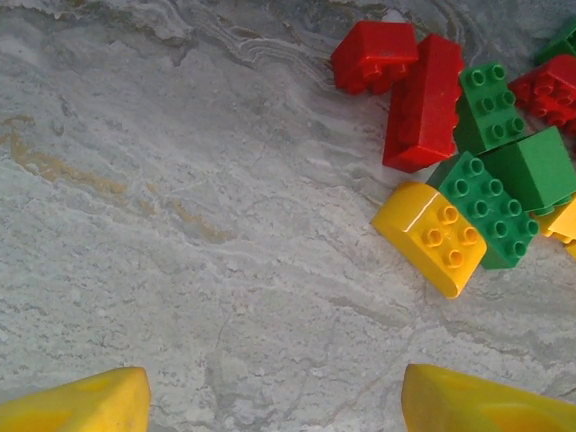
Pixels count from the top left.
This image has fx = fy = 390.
Q: Horizontally in the photo, is the path from the yellow lego seen at (418,220) to the green brick seen at (534,167) to the right or to the left?
A: right
Q: Determine whether the green lego seen at (491,124) must move left or right to become horizontally centred in the image.
A: left
Q: Toward the green lego seen at (491,124) in the image: is the yellow lego seen at (418,220) moved up or down?
A: up
Q: Based on this camera view, which vertical direction (down or up) increases the gripper's clearance from the green brick seen at (534,167)?
A: down
